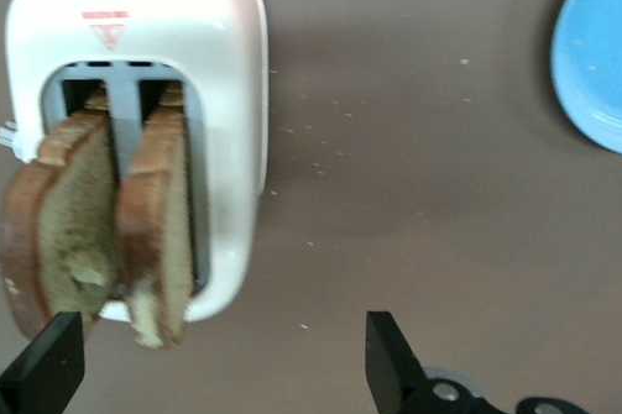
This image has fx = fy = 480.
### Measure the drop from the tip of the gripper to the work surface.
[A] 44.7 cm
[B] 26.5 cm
B

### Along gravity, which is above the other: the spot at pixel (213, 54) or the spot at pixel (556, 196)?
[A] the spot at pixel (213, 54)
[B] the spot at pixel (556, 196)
A

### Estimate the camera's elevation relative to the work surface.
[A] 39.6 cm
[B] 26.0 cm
A

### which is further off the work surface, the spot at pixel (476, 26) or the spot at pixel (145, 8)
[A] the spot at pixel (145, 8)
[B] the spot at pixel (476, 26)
A

